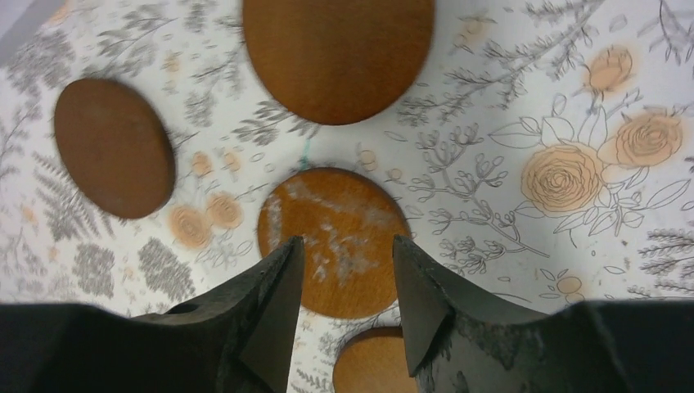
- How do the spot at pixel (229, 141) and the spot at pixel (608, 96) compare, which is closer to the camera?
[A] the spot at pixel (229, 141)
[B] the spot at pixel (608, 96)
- B
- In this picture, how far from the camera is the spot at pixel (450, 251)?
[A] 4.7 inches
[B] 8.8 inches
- B
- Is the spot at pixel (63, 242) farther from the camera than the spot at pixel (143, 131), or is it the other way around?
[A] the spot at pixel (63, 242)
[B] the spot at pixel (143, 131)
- A
